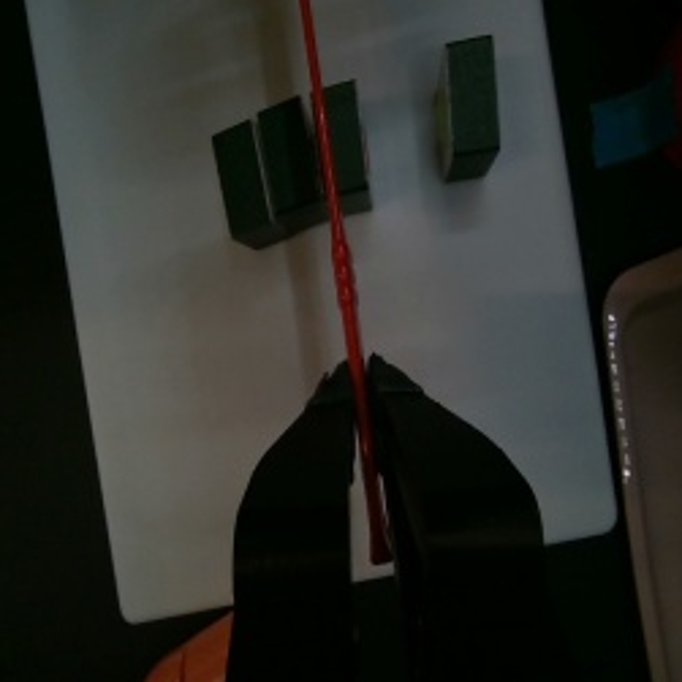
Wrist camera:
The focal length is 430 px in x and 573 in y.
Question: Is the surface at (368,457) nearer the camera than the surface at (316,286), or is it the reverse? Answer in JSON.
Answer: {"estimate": "surface at (368,457)"}

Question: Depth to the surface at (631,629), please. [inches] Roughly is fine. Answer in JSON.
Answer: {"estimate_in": 8}

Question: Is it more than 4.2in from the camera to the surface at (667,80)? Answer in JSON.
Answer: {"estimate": true}

